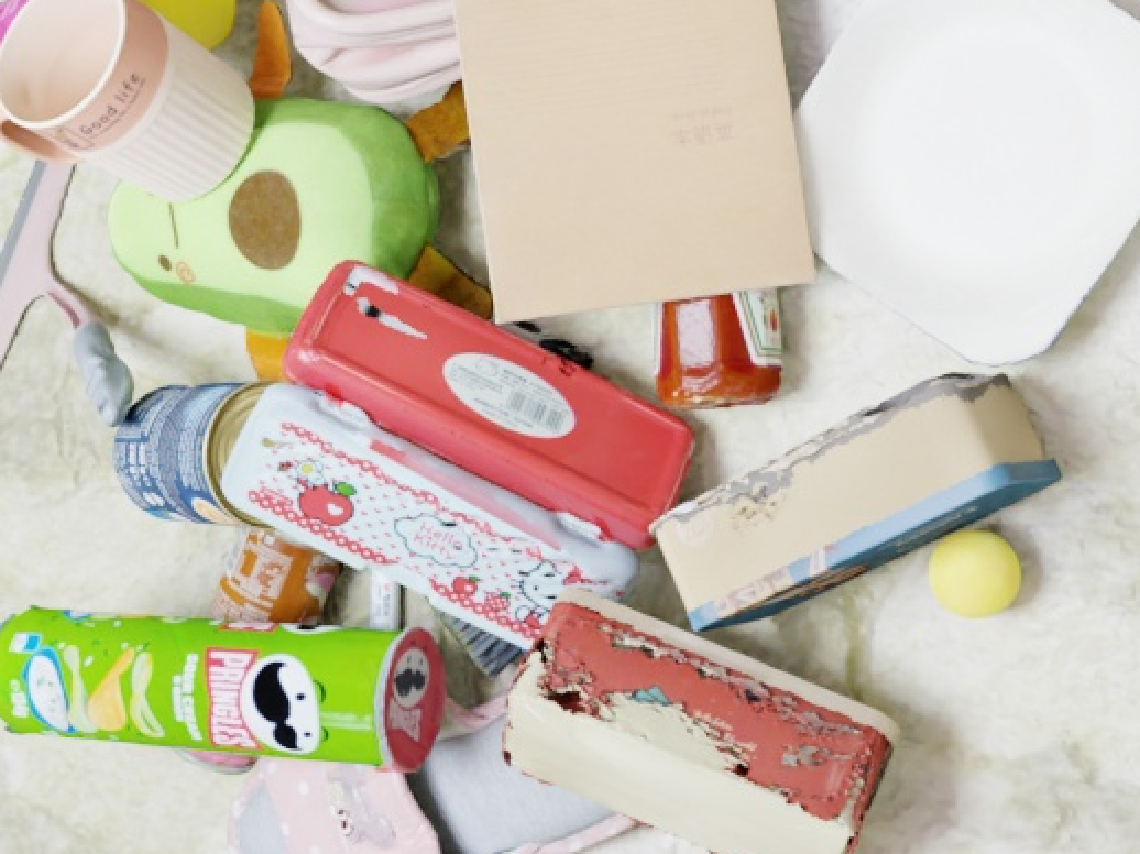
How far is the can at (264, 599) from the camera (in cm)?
109.8
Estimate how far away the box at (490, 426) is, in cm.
97.8
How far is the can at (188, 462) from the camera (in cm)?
104.7
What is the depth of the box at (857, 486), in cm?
90.6
